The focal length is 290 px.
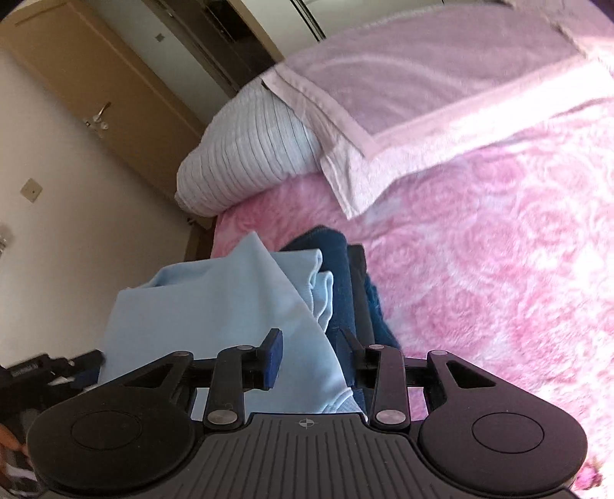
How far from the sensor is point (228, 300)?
0.24 metres

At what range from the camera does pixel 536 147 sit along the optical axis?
0.34m

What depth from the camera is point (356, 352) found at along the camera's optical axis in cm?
9.9

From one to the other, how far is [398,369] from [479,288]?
28.3cm

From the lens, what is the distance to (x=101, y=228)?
112.9 centimetres

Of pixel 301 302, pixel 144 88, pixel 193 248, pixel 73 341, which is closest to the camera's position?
pixel 301 302

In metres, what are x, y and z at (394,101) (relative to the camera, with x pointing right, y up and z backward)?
(0.135, 0.252, -0.373)

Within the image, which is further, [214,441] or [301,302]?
[301,302]

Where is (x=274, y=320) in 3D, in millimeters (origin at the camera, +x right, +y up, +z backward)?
(-24, -40, -209)

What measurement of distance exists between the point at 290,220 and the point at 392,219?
185mm

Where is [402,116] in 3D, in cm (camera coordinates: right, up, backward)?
(14.6, 22.8, -37.6)

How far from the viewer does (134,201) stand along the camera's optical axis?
4.410ft

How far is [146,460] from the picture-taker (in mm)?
39

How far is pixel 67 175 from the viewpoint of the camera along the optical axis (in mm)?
964

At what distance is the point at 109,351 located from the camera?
0.24 meters

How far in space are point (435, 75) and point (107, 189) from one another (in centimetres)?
149.8

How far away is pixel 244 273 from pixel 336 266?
8.1 centimetres

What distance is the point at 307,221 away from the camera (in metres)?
0.49

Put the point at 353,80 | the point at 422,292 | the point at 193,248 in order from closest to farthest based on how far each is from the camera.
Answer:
the point at 422,292 → the point at 353,80 → the point at 193,248

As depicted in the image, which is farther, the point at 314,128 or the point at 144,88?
the point at 144,88

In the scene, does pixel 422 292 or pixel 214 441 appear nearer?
pixel 214 441

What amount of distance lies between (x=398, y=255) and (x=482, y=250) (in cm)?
11.9

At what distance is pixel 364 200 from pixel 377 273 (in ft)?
0.39
